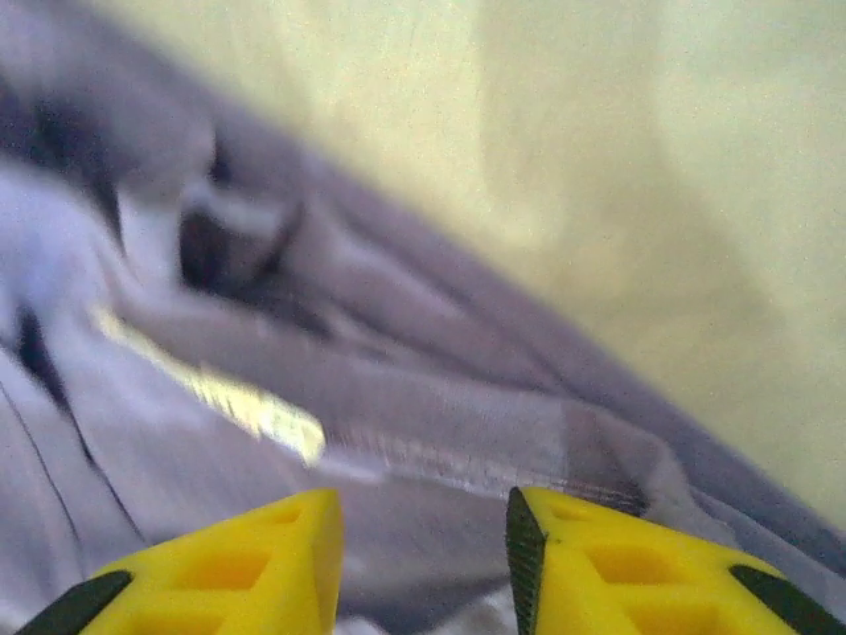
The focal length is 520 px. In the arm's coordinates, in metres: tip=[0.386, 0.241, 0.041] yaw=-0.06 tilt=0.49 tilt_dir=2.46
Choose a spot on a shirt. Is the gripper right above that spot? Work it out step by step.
Shirt: at (398, 398)
Going straight down, the gripper lands at: (470, 456)
Gap right in the picture ≈ -0.018 m
Gap up in the picture ≈ 0.012 m
Picture right, in the arm's axes = (cos(yaw), sin(yaw)) = (cos(-0.06), sin(-0.06)) = (0.998, -0.060)
Picture up, in the arm's axes = (-sin(yaw), cos(yaw)) = (0.060, 0.998)
Move = gap right · picture right + gap up · picture up = -0.018 · (0.998, -0.060) + 0.012 · (0.060, 0.998) = (-0.017, 0.013) m
New position = tip + move = (0.386, 0.241) + (-0.017, 0.013) = (0.369, 0.254) m
Length of the move = √((-0.017)² + 0.013²) = 0.021 m
Lined up (within 0.02 m)? 0.021 ≥ 0.02, so no
